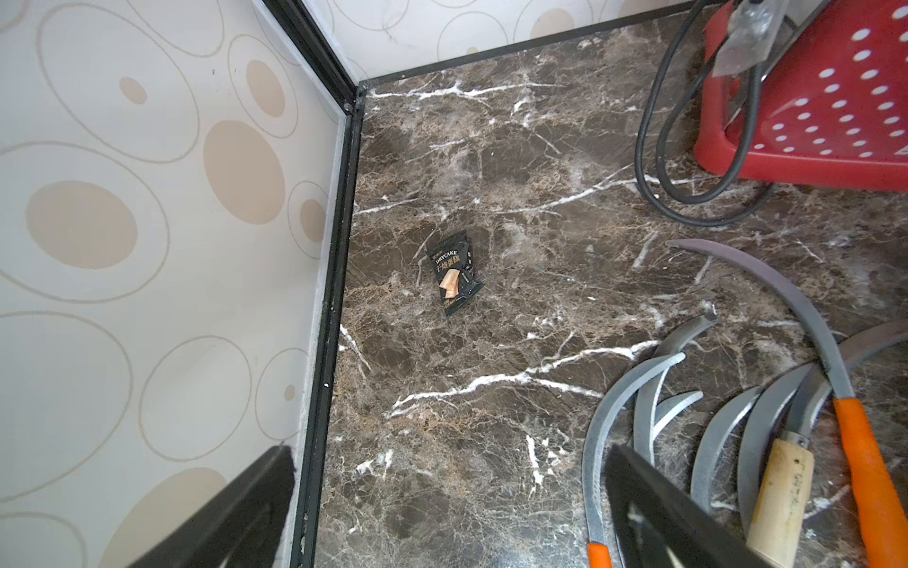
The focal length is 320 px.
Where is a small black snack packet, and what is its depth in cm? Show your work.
Pixel: (452, 255)
Opposite edges: (445, 238), (465, 302)
Size in pixels = sqrt((465 - 445)**2 + (302 - 238)**2) = 67 px
True size ~ 7.5 cm
Distance from the camera = focal length * true size / size in pixels = 320 * 7.5 / 67 = 35.8 cm
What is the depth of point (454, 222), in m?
0.386
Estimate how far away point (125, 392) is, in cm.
24.7
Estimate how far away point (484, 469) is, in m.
0.308
